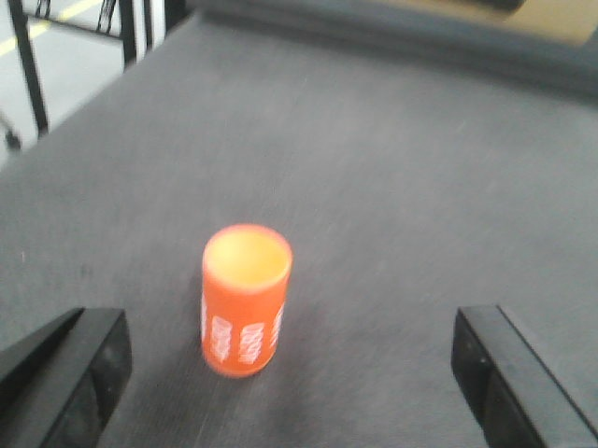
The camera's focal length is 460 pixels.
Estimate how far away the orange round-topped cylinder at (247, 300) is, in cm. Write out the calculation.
True size ~ 4.5 cm
Endpoints: (203, 293), (283, 307)
Size in pixels = sqrt((283 - 203)**2 + (307 - 293)**2) = 81 px
Depth = focal length * true size / size in pixels = 460 * 4.5 / 81 = 25.6 cm
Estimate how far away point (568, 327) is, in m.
0.339
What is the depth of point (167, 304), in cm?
30.3
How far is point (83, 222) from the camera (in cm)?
35.1
